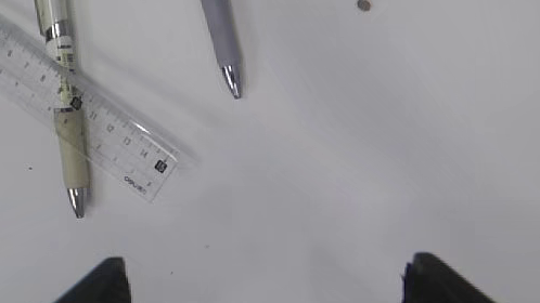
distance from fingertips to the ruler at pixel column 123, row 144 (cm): 15
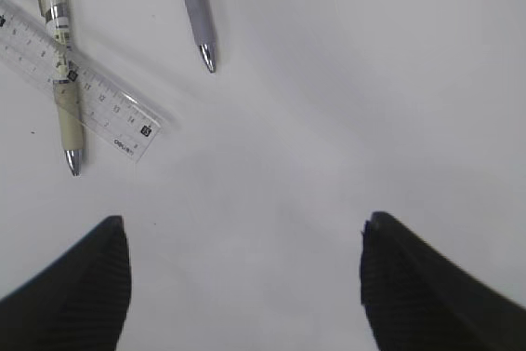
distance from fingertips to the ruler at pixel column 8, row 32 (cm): 20
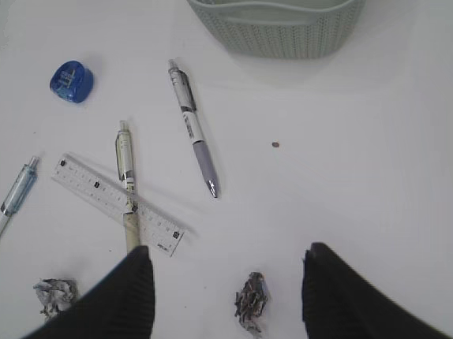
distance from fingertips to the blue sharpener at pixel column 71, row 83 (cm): 34
